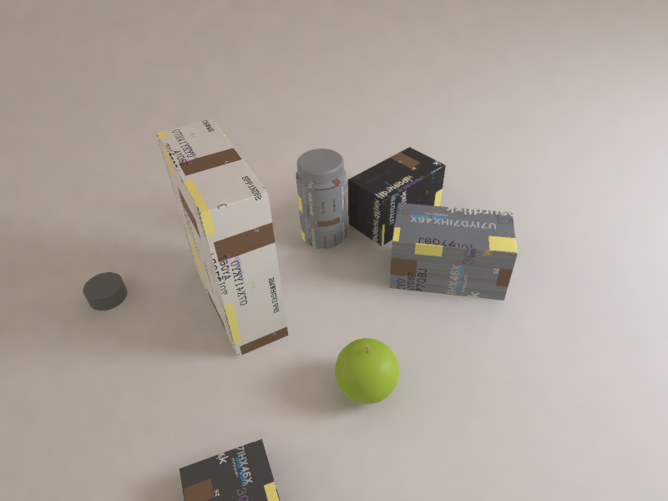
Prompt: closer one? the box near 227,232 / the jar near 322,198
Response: the box

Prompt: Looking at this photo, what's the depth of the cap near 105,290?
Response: 587 mm

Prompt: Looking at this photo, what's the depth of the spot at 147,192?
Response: 766 mm

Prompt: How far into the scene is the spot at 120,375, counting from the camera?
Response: 524 mm

